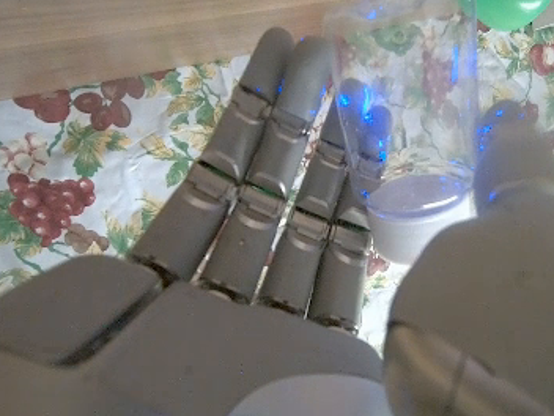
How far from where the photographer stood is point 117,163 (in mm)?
476

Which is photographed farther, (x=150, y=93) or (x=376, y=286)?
(x=376, y=286)

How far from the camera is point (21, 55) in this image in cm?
31.6

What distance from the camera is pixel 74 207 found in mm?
475

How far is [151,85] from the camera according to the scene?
18.85 inches

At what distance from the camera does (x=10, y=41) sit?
11.10 inches

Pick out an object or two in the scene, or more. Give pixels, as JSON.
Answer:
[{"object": "bottle", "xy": [406, 100]}]

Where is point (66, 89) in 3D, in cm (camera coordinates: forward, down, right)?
(46.2, -12.9, -24.4)

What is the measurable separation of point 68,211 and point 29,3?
29.0 centimetres

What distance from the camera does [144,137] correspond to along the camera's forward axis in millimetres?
480

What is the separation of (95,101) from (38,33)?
0.632ft

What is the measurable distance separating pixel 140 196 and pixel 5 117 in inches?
6.20

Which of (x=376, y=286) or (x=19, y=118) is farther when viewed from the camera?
(x=376, y=286)

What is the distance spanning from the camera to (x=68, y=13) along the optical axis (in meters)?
0.256

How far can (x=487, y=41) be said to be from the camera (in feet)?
1.853

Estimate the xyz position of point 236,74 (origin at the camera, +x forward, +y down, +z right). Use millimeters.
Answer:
(492, -165, -50)

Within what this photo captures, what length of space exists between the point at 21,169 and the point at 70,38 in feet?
0.746

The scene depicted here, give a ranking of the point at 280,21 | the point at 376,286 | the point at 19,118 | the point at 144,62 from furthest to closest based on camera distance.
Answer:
the point at 376,286 → the point at 19,118 → the point at 144,62 → the point at 280,21
